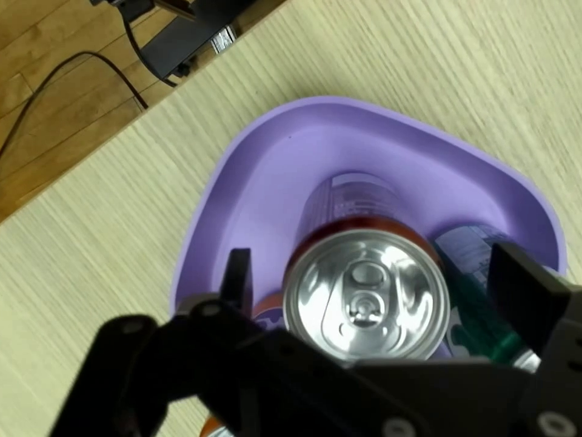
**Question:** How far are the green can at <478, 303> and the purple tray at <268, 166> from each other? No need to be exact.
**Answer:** 13 centimeters

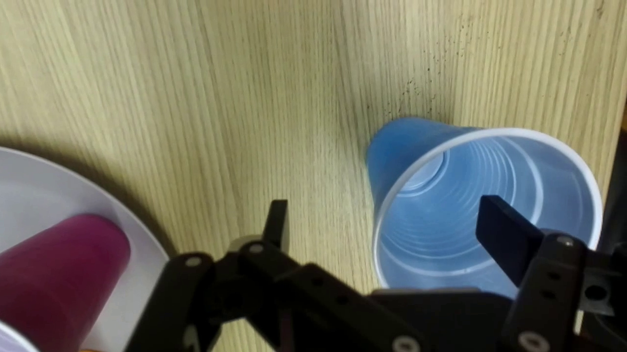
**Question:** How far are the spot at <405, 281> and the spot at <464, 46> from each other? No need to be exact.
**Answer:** 16 centimeters

